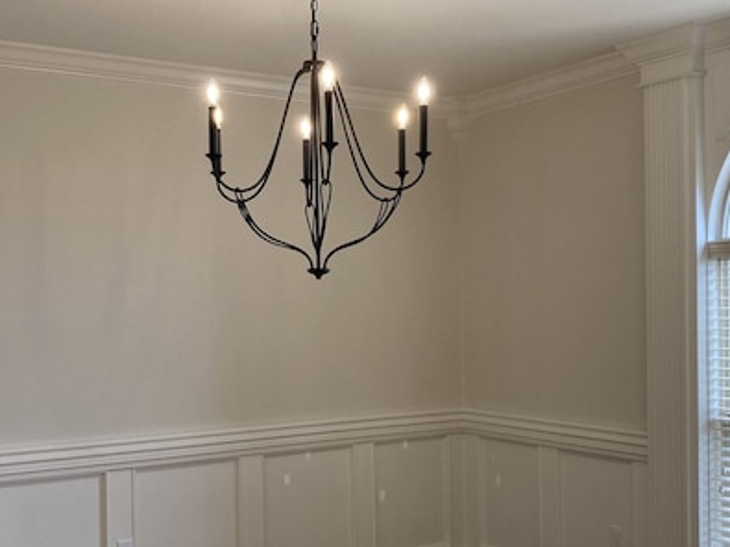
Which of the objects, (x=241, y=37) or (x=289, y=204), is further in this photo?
(x=289, y=204)

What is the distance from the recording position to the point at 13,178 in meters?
3.99

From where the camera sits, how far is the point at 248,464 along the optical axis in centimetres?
453

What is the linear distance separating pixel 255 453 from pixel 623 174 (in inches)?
86.8

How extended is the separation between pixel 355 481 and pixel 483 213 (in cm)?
162

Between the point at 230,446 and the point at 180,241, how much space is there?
1.02 metres

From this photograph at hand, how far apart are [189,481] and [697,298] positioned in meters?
2.43

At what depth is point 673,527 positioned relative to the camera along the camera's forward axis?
4.03 m

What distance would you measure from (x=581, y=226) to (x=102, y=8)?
7.99ft

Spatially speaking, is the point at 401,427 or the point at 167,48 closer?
the point at 167,48

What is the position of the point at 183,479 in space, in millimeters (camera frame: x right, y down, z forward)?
(-859, 978, 4354)

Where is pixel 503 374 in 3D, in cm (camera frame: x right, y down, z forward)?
(75, 55, 504)

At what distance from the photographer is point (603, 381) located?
14.6 feet

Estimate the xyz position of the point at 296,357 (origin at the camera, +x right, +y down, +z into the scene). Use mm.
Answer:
(-351, 431, 4737)

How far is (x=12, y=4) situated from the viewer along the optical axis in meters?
3.46

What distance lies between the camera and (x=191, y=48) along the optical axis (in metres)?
4.12

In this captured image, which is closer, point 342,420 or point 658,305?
point 658,305

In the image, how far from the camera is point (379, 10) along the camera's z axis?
3.62 m

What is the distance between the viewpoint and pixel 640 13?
3771mm

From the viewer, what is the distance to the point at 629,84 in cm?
434

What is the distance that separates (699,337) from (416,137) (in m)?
1.95
